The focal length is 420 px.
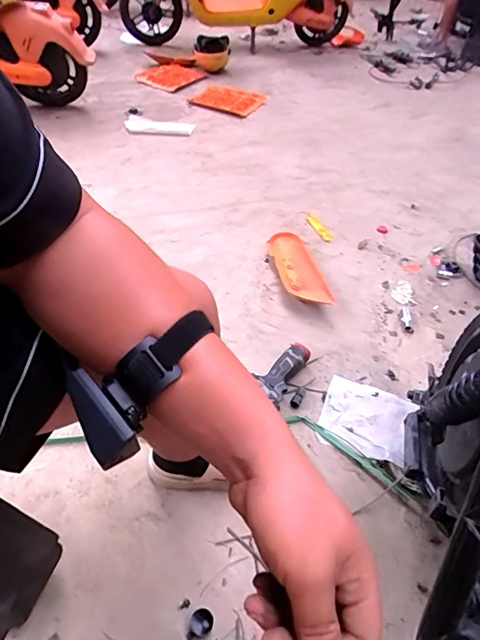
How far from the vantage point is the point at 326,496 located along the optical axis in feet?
0.827

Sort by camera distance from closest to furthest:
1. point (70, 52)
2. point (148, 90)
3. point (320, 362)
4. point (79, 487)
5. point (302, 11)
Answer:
point (79, 487) → point (320, 362) → point (70, 52) → point (148, 90) → point (302, 11)

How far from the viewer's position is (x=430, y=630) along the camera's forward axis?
0.417 meters

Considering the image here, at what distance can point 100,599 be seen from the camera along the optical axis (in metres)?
0.695

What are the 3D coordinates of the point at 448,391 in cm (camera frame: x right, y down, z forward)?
(27.9, 9.6, 56.2)

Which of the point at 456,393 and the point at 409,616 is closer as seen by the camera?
the point at 456,393

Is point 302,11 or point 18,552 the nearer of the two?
point 18,552

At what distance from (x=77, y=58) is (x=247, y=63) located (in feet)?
3.401

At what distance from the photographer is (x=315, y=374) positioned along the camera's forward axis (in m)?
1.040

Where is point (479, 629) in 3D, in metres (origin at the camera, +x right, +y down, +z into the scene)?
(0.238, 0.307, 0.416)

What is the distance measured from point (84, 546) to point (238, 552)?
0.275m

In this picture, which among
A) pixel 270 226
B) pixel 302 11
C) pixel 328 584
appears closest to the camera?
pixel 328 584

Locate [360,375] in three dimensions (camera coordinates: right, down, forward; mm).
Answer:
(299, 138, 1042)

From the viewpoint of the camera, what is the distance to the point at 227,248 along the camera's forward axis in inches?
54.75

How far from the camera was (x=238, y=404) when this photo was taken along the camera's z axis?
0.279 metres

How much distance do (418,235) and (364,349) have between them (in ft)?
2.213

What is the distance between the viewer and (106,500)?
2.589ft

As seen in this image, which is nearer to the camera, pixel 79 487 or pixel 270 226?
pixel 79 487

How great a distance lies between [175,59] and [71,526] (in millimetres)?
2446

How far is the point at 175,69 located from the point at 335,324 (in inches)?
75.43

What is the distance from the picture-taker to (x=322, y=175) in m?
1.698

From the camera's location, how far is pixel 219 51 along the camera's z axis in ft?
7.255

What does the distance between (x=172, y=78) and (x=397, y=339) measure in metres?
1.940
